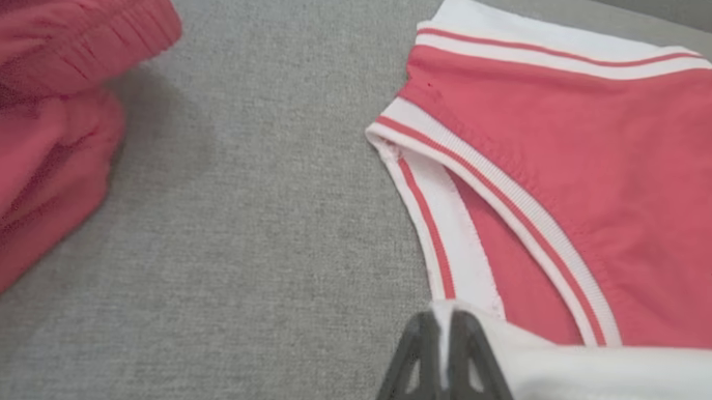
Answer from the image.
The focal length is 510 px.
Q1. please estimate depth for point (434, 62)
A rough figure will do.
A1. approximately 0.23 meters

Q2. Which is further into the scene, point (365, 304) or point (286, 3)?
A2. point (286, 3)

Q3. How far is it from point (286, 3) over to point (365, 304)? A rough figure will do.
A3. approximately 0.16 meters

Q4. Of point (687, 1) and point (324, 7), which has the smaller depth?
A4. point (324, 7)

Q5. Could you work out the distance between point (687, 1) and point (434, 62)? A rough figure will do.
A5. approximately 0.42 meters

